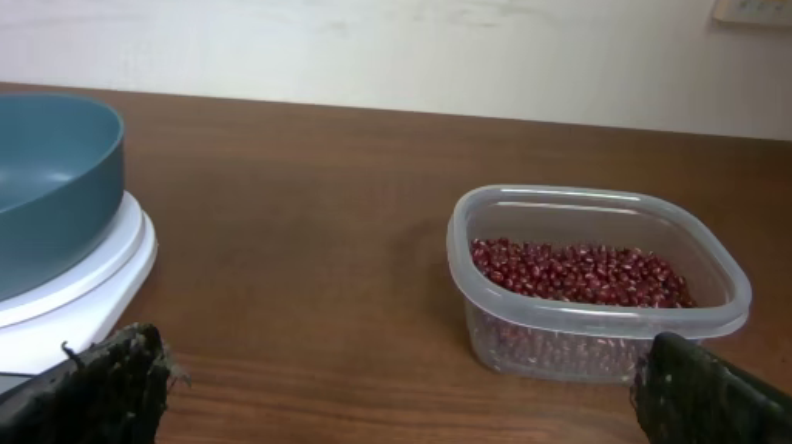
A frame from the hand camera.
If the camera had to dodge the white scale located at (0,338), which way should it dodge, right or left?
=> Right
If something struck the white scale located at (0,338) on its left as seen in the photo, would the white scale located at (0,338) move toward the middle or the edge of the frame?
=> The middle
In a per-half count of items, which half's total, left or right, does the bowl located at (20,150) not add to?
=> Right
